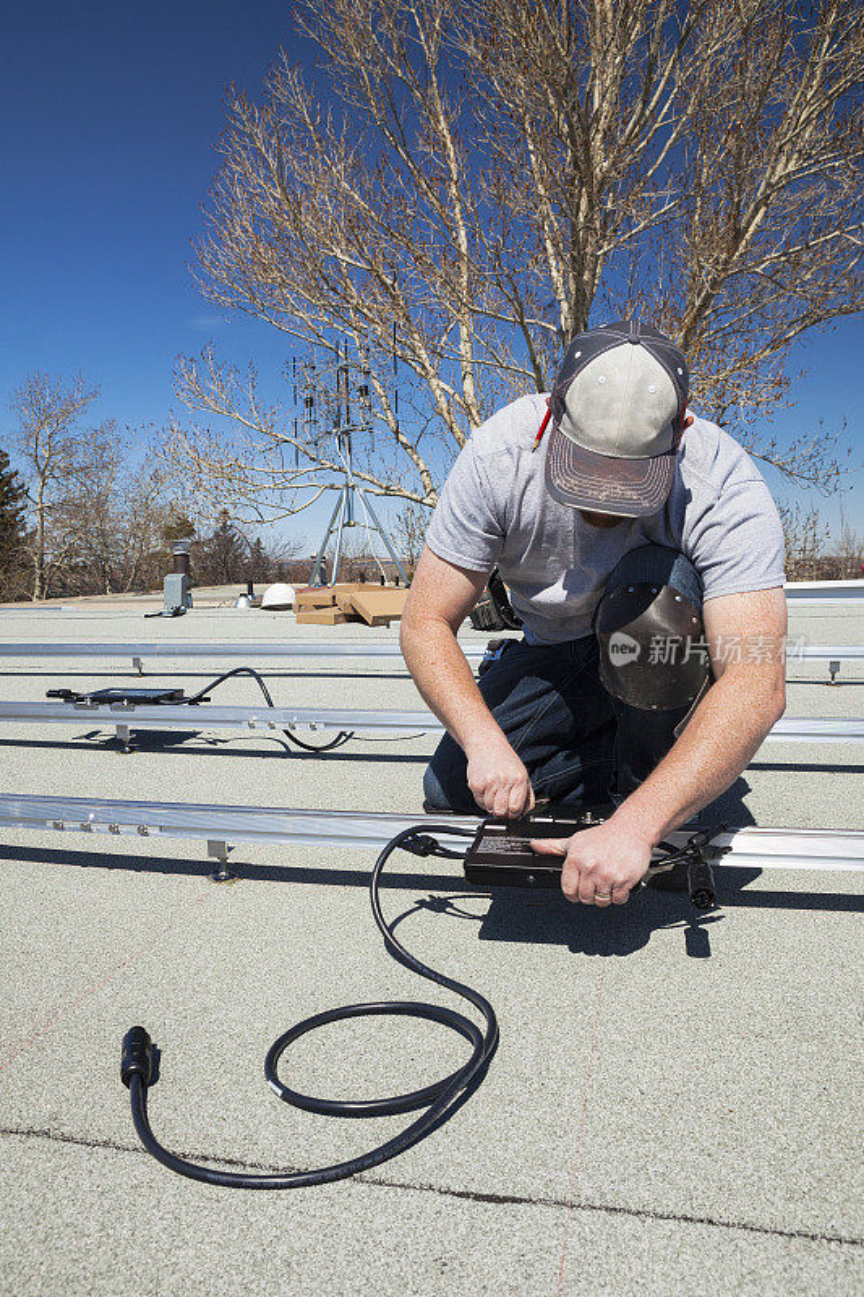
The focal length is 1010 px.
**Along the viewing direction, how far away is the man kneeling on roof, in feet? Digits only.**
4.7

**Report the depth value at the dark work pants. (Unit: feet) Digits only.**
5.5

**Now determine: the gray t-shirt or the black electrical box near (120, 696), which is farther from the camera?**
black electrical box

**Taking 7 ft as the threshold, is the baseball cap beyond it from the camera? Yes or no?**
No.

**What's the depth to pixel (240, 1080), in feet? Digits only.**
3.7

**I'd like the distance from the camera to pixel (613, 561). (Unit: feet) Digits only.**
4.9

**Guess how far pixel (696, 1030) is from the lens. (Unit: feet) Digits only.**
3.9

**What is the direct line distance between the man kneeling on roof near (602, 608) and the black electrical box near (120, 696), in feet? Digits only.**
5.3

